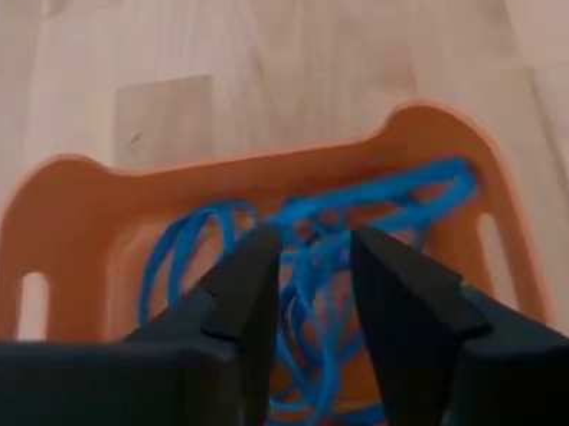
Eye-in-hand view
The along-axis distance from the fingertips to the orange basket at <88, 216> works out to 6 centimeters.
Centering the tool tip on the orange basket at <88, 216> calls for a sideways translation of 8 centimeters to the left.
